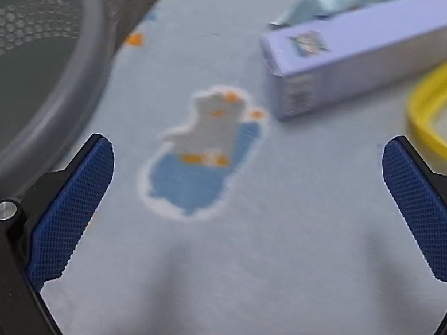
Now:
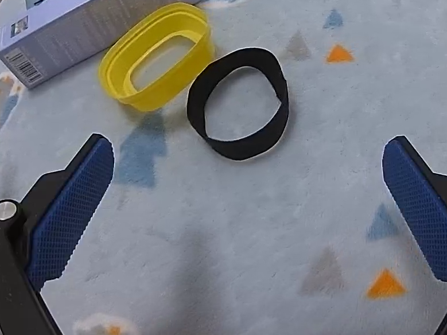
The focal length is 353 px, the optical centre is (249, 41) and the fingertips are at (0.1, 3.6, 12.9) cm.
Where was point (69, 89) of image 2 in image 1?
[351, 131]
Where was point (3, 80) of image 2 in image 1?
[222, 96]
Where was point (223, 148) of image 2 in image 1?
out of view
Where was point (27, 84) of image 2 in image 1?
[281, 112]
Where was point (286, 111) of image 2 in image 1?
out of view
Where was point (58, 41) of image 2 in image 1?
[354, 72]
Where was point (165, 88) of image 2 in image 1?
out of view
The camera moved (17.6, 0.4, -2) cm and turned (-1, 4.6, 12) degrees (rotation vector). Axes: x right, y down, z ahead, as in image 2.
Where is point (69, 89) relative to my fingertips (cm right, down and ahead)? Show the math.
Match in image 1: (351, 131)
Lens distortion: too large to triangulate
Estimated depth ≈ 22.0 cm
Right of the camera ≈ -12.4 cm
Down from the camera ≈ 3.3 cm
From the fingertips = (right, down, depth) - fingertips = (-12.4, 3.3, 22.0) - (0.1, 3.6, 12.9) = (-12.5, -0.3, 9.1) cm
Between the fingers? no
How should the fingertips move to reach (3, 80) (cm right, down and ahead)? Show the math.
Match in image 1: (222, 96)
Lens distortion: too large to triangulate
Estimated depth ≈ 23.8 cm
Right of the camera ≈ -20.2 cm
Down from the camera ≈ 3.2 cm
From the fingertips = (right, down, depth) - fingertips = (-20.2, 3.2, 23.8) - (0.1, 3.6, 12.9) = (-20.3, -0.4, 10.9) cm
Between the fingers? no
